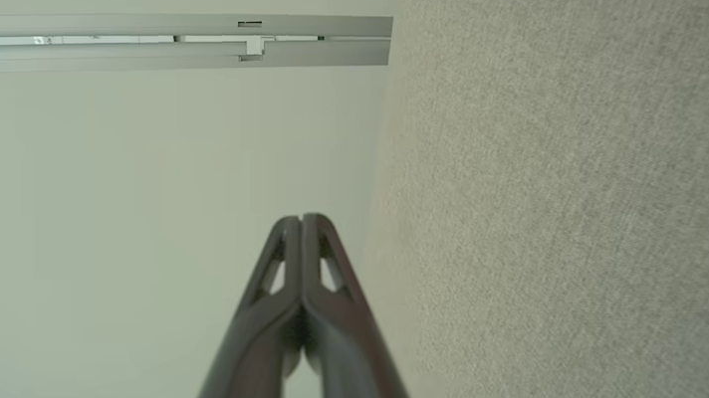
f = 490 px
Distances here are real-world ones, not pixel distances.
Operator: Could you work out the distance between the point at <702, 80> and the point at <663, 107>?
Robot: 1.5cm
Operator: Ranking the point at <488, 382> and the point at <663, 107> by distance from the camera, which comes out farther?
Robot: the point at <488, 382>
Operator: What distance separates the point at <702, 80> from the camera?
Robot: 15.5cm
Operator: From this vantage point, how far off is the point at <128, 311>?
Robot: 85.0cm
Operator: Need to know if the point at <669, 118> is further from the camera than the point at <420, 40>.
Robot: nope
